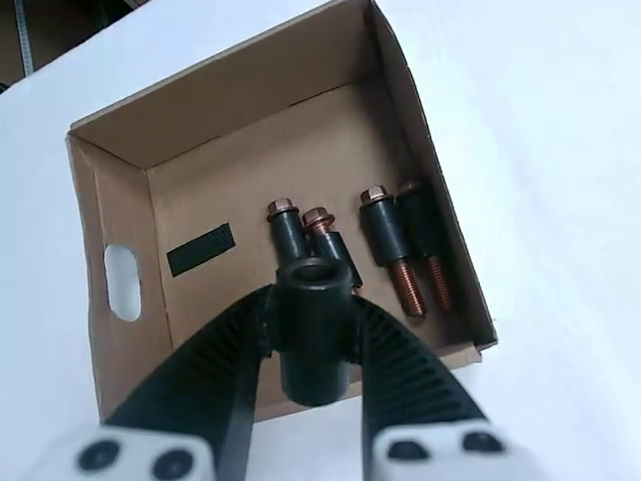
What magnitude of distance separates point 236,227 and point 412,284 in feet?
0.39

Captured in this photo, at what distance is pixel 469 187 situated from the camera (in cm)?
24.8

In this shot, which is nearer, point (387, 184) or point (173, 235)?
point (387, 184)

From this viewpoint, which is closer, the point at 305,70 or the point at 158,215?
the point at 305,70

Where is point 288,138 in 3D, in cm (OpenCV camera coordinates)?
(-2.0, -6.4, 28.7)

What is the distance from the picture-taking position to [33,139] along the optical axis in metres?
0.37

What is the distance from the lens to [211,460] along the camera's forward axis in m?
0.07

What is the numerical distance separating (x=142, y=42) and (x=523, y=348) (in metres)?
0.33

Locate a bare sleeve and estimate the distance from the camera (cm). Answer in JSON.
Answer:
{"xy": [315, 345], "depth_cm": 12.5}

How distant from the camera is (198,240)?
0.966ft

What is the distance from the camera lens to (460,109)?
257mm

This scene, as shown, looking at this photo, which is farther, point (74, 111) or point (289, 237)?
point (74, 111)

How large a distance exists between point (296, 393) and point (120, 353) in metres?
0.15

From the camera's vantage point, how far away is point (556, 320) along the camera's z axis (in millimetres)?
222

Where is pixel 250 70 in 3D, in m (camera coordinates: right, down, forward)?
(-0.038, -0.093, 0.249)

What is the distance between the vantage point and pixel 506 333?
229 mm

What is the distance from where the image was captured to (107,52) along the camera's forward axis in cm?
35.7

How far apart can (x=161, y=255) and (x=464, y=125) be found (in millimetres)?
205
